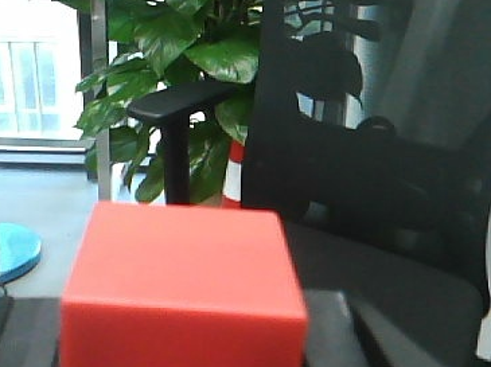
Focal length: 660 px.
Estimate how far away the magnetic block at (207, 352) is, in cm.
8.4
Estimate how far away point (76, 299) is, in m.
0.081
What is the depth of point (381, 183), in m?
1.140
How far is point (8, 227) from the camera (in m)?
2.056
